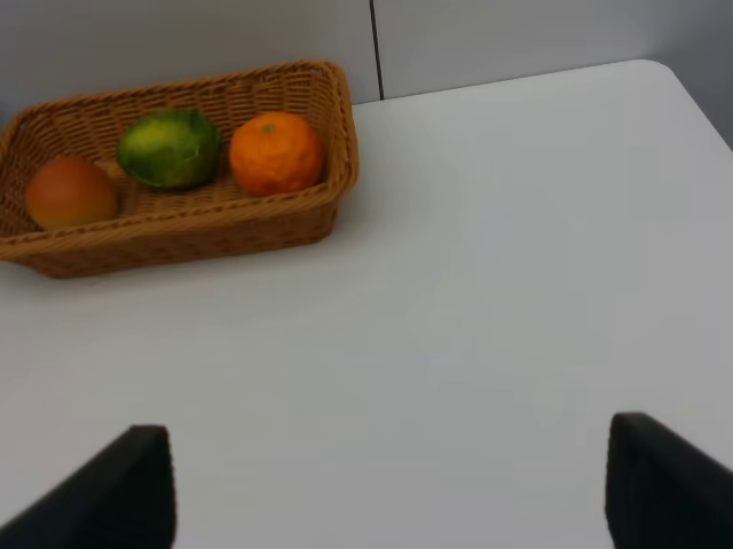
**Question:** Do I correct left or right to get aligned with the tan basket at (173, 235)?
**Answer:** Looks like left.

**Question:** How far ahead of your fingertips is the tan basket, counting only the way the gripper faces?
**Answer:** Roughly 0.389 m ahead of the tips.

